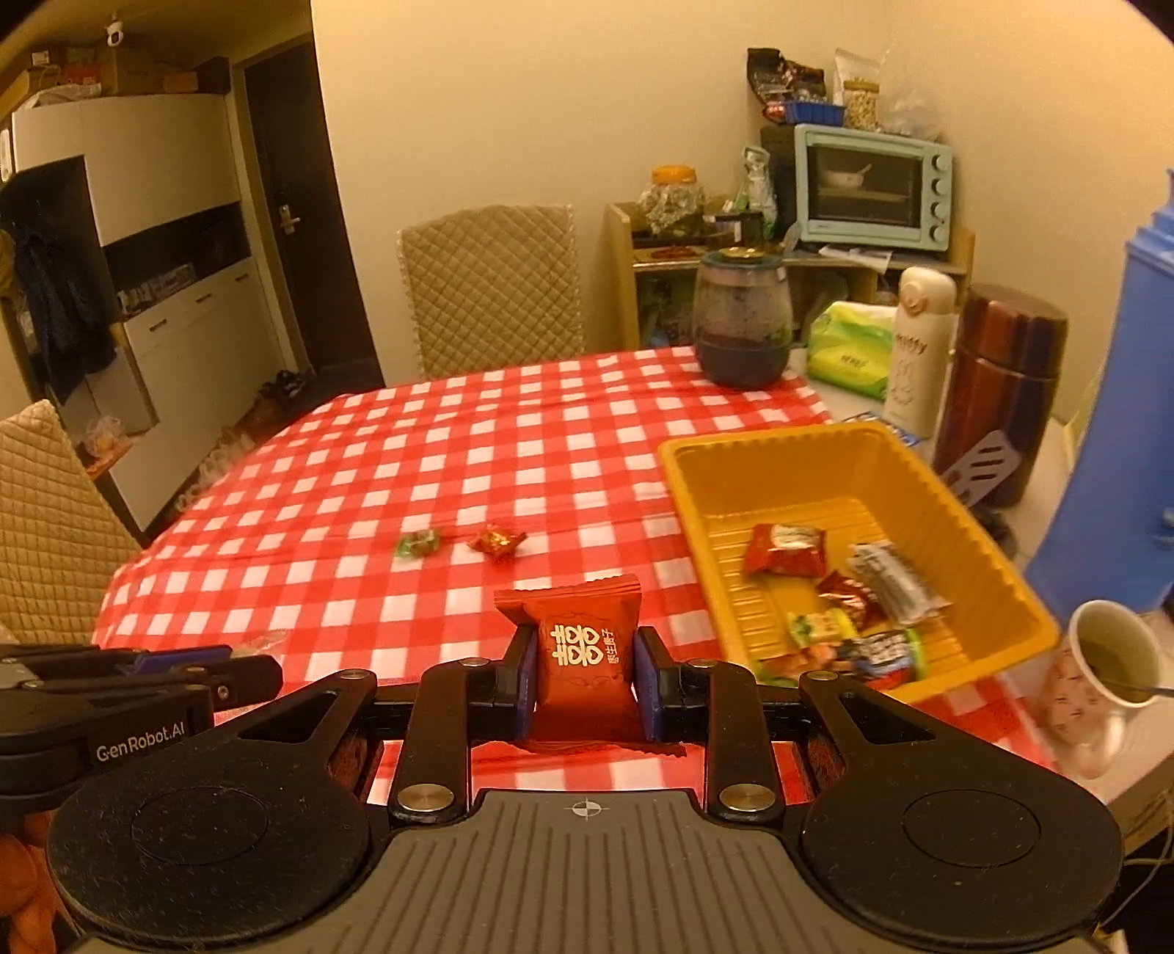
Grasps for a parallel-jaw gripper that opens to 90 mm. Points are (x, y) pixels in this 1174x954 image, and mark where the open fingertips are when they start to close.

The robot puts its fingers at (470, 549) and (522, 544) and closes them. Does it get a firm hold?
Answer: No

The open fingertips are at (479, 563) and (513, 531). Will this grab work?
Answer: Yes

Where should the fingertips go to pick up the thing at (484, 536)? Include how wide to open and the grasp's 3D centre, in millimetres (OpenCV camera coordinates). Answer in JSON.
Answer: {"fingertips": [[475, 565], [517, 528]], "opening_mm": 53, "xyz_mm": [-73, 33, 455]}

